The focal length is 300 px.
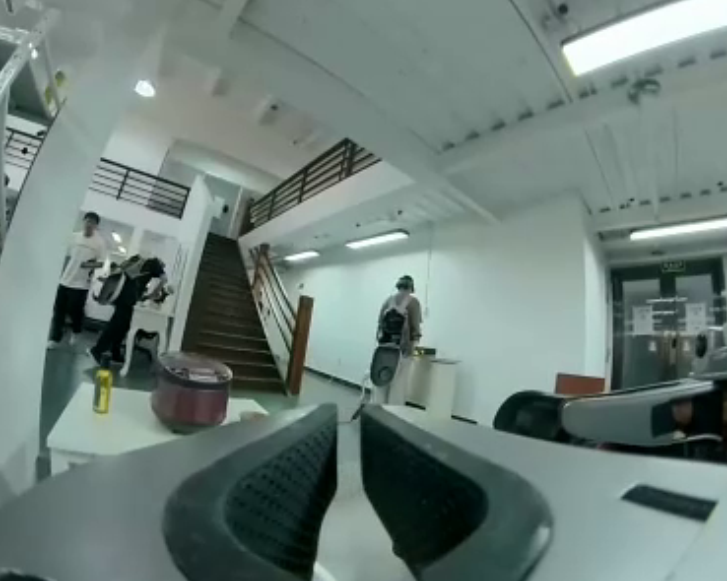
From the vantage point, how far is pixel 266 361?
3.986 m

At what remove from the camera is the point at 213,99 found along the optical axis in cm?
643.8

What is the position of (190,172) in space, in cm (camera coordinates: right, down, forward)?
(-456.3, -306.7, 670.0)

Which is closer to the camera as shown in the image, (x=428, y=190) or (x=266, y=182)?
(x=428, y=190)

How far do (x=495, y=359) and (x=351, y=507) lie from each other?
210.5 cm

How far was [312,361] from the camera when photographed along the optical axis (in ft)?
18.410

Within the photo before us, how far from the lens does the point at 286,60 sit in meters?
1.558

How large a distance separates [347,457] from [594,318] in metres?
2.791

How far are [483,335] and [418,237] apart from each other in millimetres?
1739

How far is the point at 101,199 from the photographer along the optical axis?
4.957 m

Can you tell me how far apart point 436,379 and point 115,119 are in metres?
3.405

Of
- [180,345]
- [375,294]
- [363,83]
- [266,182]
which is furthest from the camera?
[266,182]

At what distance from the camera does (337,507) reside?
5.763 ft

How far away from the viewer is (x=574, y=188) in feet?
8.784

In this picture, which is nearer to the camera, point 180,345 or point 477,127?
point 477,127

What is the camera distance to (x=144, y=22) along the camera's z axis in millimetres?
948

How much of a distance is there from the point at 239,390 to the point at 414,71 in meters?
3.630

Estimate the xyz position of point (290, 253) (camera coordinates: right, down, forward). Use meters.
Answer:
(-1.542, -0.786, 6.114)

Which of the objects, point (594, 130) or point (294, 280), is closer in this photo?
point (594, 130)

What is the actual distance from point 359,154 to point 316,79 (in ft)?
7.137

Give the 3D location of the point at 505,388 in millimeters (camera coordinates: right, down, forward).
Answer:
(1490, 1052, 2937)

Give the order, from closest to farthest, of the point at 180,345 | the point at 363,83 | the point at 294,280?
the point at 363,83, the point at 180,345, the point at 294,280

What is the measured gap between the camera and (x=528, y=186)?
2.817 meters
